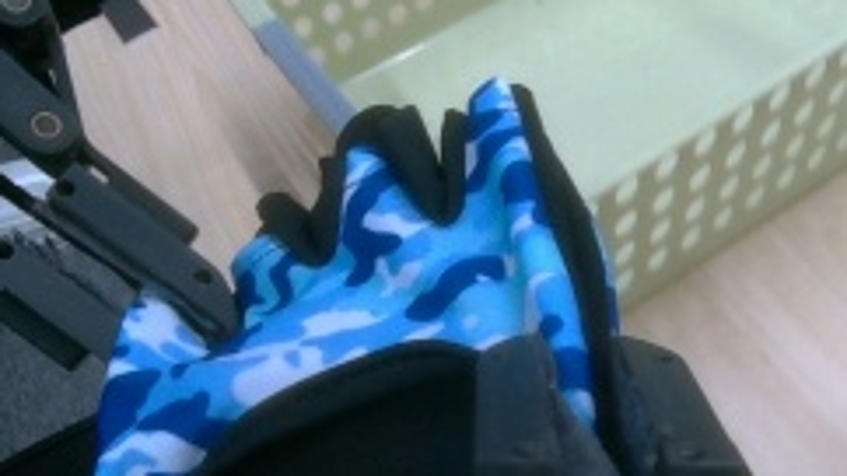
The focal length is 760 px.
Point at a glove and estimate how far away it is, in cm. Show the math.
Position in the image: (439, 250)
Edge pixels: (97, 470), (585, 212)
Apparent size = √((585 − 97)² + (470 − 212)²) = 552 px
Actual size ≈ 7.2 cm
Distance = focal length × actual size / apparent size = 760 × 7.2 / 552 = 9.9 cm
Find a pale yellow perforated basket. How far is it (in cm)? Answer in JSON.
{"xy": [729, 54], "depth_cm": 34.8}
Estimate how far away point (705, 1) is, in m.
0.369
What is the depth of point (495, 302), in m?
0.097
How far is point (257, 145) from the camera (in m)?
0.364
